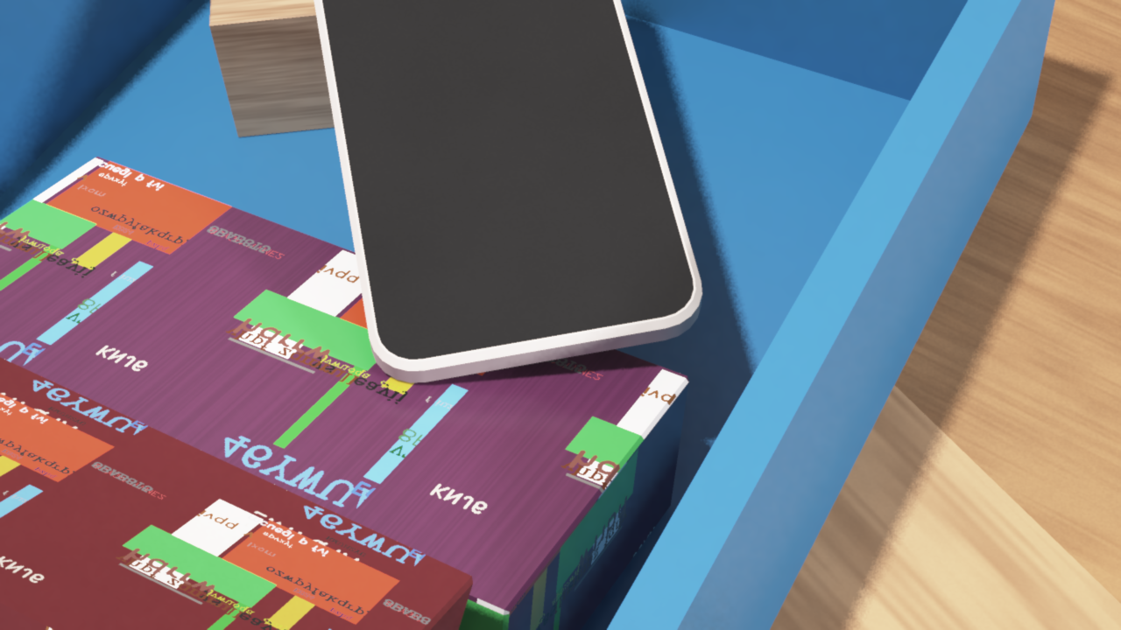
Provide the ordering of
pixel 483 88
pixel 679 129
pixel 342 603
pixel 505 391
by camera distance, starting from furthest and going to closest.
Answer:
pixel 679 129, pixel 483 88, pixel 505 391, pixel 342 603

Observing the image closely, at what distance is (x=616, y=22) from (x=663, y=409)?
104mm

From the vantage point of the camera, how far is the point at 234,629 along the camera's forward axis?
0.290m

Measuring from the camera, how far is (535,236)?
15.97 inches

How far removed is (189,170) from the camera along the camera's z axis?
50.9 centimetres

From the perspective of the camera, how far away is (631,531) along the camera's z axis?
1.319 ft

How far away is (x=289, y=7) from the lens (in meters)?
0.487

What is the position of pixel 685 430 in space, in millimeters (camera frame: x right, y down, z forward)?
(31, 28, 441)

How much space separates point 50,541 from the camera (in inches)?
11.72

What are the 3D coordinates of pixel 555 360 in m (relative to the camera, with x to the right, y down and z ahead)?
(-0.001, 0.010, 0.405)

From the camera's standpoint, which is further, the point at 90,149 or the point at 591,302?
the point at 90,149

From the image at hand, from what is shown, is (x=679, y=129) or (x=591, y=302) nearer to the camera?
(x=591, y=302)

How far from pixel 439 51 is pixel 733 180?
0.101 m

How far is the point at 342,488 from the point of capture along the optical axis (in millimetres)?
365

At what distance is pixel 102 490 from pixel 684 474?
160 millimetres

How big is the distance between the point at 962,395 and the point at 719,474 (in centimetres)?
12.5

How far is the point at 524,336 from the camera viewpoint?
15.41 inches

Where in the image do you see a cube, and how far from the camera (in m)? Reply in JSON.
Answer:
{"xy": [271, 65], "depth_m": 0.497}
